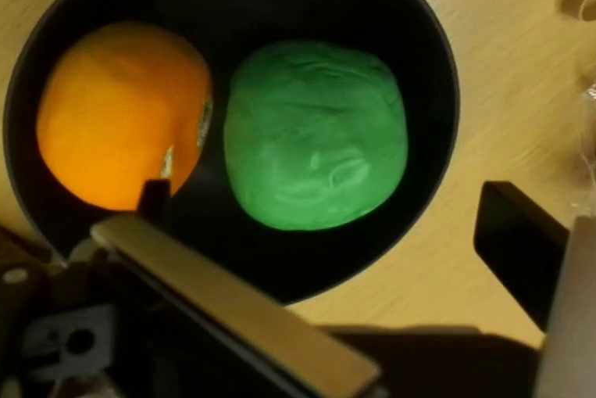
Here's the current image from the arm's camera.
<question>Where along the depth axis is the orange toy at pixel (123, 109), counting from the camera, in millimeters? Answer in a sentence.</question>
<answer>Relative to the camera, the orange toy at pixel (123, 109) sits at a depth of 202 millimeters.</answer>
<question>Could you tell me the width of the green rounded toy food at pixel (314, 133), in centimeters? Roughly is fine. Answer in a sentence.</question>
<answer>The physical width of the green rounded toy food at pixel (314, 133) comes out to 7 centimeters.</answer>
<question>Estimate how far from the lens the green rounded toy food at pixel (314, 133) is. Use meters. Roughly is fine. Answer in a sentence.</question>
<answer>The green rounded toy food at pixel (314, 133) appears at a camera distance of 0.21 meters.</answer>
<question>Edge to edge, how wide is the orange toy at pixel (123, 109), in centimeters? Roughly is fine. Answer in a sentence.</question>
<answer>Width-wise, the orange toy at pixel (123, 109) comes in at 6 centimeters.</answer>
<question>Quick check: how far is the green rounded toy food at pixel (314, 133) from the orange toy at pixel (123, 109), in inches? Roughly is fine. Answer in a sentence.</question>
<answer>distance from the green rounded toy food at pixel (314, 133) to the orange toy at pixel (123, 109) is roughly 3 inches</answer>
